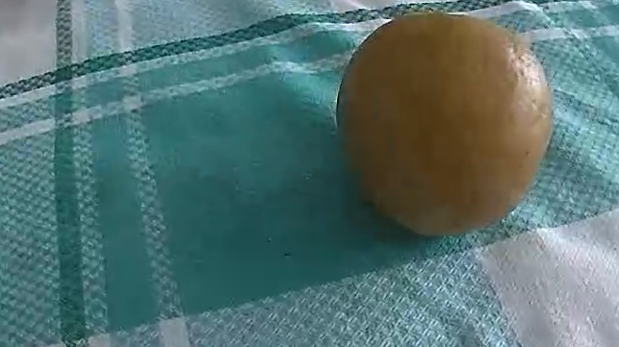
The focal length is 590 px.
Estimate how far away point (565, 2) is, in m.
0.20
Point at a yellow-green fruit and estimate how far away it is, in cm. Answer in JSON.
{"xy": [441, 100], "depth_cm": 11.0}
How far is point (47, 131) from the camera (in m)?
0.16
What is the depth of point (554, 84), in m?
0.17
